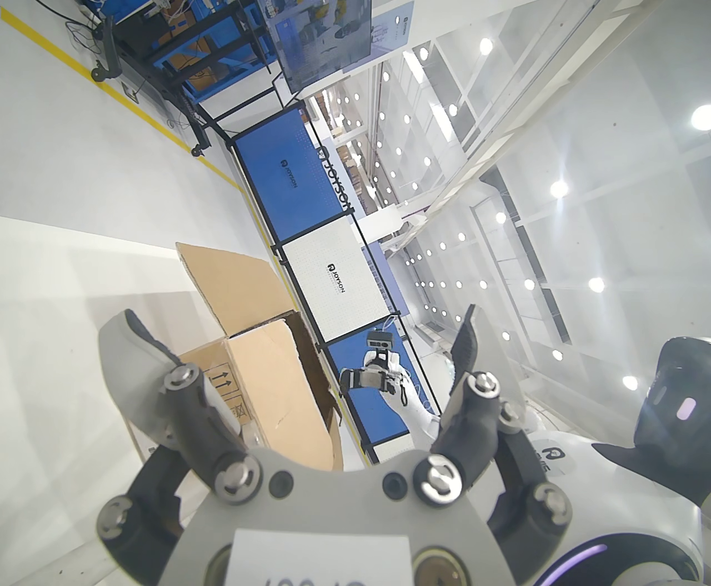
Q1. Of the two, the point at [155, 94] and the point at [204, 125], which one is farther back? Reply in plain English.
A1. Of the point at [155, 94] and the point at [204, 125], the one with the larger depth is the point at [204, 125].

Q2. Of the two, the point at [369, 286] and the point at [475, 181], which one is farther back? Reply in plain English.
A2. Of the point at [369, 286] and the point at [475, 181], the one with the larger depth is the point at [475, 181].

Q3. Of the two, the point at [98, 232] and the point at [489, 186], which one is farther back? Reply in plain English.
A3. Of the point at [98, 232] and the point at [489, 186], the one with the larger depth is the point at [489, 186].

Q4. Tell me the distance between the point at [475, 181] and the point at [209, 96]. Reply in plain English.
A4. The point at [475, 181] and the point at [209, 96] are 4.67 m apart.

